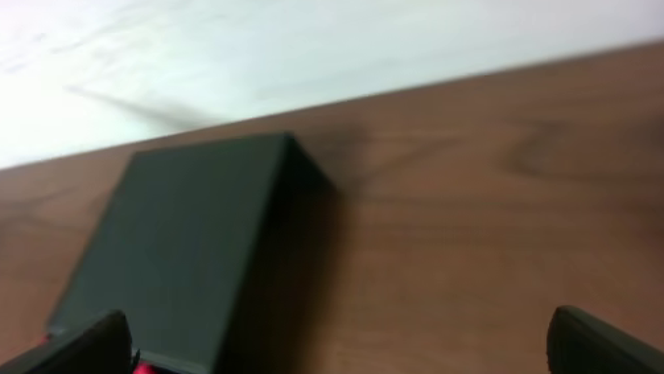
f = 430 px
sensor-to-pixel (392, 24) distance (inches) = 14.7
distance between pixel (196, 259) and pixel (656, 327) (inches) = 11.3
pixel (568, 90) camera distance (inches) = 12.8
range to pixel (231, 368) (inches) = 10.9
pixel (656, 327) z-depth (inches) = 9.1
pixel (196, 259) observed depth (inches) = 12.3
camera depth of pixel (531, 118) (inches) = 12.9
